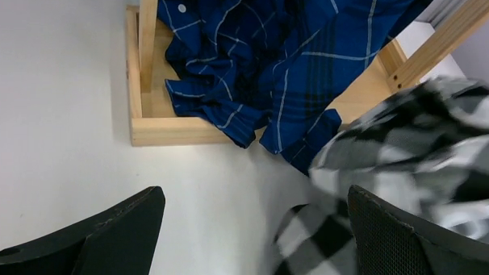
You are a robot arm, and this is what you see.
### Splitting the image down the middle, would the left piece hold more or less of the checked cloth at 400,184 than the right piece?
less

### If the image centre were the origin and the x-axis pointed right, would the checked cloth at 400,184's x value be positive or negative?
positive

